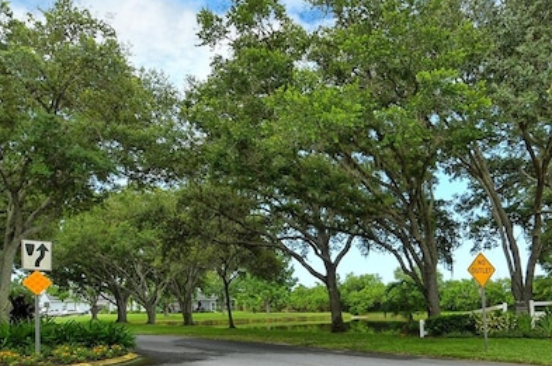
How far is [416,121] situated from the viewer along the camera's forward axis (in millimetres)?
13949

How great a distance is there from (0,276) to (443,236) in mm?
18082

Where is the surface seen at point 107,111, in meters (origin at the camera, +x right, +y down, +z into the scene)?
(-4.79, -2.02, 16.06)

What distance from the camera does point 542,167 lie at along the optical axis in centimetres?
1835

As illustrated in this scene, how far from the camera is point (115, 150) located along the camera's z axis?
16188 millimetres

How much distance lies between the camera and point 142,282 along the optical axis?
1527 inches

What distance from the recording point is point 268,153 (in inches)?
655

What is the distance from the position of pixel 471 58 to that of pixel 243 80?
22.9 ft

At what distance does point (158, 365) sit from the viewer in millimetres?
12181

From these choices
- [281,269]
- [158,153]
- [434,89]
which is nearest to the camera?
[434,89]

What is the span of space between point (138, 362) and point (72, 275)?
34066 millimetres

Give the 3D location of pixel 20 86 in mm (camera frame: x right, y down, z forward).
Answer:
(-6418, -2414, 14384)

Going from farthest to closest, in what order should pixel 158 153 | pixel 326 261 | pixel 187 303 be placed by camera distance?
pixel 187 303 > pixel 326 261 > pixel 158 153

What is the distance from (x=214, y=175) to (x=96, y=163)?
5162mm

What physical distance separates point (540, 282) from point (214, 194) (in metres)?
14.4

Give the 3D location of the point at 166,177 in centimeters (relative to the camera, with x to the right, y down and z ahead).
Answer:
(-371, -17, 1883)

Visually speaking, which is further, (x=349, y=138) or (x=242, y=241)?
(x=242, y=241)

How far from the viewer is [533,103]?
14.2 meters

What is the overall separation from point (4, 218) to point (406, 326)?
18.8 meters

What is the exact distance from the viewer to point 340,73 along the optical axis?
649 inches

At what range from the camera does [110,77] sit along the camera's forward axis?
15.3 m

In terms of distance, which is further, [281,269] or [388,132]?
[281,269]

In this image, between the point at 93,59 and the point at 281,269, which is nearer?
the point at 93,59
